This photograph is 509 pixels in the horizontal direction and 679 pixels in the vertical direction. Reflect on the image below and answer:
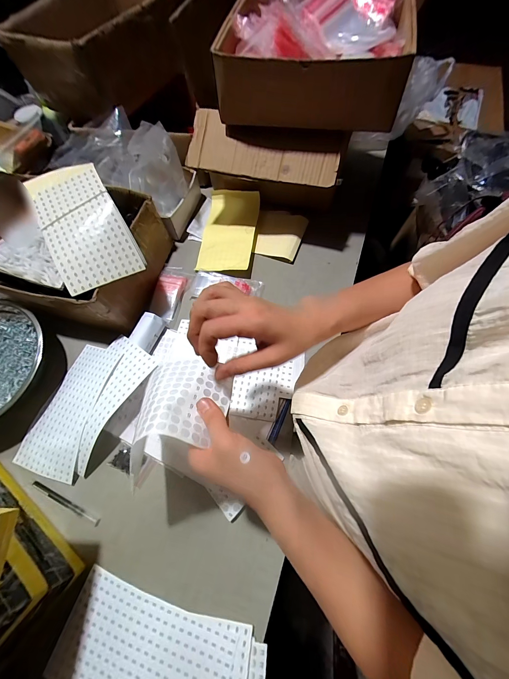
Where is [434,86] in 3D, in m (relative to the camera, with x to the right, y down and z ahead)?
(0.472, -0.664, 0.713)

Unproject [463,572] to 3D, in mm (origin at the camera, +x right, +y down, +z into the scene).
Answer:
(104, 115, 135)

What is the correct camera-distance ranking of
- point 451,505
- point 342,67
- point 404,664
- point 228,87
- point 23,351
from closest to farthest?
1. point 451,505
2. point 404,664
3. point 342,67
4. point 228,87
5. point 23,351

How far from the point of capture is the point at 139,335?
507mm

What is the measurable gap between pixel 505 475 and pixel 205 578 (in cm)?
43.1

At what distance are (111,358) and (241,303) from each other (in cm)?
33.7

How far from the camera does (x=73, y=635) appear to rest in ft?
1.22

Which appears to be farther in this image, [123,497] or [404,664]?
[123,497]

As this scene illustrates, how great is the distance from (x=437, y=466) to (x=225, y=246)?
0.56m

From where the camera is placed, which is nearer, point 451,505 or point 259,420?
point 451,505

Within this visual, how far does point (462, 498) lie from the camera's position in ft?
0.48

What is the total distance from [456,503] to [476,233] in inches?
9.05

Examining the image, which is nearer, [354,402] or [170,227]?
[354,402]

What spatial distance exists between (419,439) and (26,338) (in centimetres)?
64.7

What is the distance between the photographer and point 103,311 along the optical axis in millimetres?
470

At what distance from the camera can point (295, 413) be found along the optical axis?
307 millimetres

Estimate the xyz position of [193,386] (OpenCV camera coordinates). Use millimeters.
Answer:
(-71, 55, 317)

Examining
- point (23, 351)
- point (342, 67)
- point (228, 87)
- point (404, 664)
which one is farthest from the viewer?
point (23, 351)

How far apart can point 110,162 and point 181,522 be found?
784mm

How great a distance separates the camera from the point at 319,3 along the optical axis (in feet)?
1.57

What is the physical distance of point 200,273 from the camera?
588mm

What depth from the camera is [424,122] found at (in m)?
0.90

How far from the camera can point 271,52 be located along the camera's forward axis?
0.42 metres
